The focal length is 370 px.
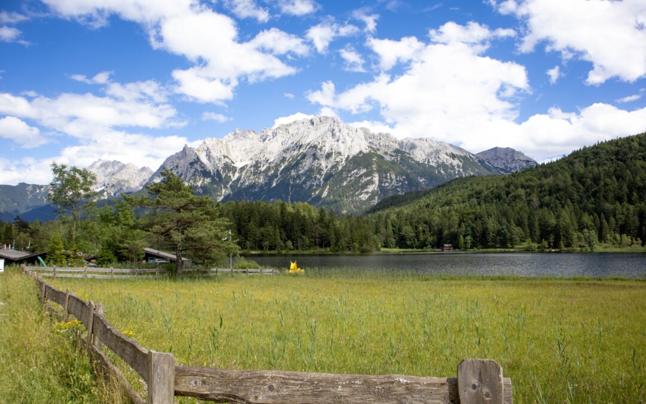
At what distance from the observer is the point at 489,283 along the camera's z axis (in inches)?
1293

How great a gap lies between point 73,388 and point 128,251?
162 ft

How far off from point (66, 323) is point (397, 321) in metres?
10.4

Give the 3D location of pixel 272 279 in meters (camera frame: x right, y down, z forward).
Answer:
(-5.20, 7.94, 38.56)

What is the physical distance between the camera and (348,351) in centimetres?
977

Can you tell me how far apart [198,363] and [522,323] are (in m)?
11.0

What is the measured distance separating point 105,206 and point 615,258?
92739 millimetres

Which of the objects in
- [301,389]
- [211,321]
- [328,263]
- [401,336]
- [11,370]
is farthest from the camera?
[328,263]

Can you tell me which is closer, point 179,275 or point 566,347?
point 566,347

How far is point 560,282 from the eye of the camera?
34000 mm

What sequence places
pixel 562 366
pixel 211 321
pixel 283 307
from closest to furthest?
pixel 562 366 → pixel 211 321 → pixel 283 307

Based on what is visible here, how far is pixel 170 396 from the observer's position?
407cm

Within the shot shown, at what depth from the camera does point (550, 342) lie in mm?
11094

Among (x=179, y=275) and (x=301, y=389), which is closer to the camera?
(x=301, y=389)

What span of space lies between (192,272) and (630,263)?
6523 centimetres

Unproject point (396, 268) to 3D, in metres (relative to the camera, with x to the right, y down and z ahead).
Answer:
(11.74, 10.64, 60.03)

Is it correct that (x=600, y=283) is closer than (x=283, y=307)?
No

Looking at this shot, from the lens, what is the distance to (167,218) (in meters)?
34.9

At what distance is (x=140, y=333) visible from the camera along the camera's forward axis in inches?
403

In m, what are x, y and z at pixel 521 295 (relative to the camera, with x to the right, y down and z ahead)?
(12.38, 5.83, 23.39)

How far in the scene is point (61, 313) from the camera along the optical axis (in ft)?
34.9

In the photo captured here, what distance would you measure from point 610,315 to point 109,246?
5421cm

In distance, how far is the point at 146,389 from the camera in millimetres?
5965
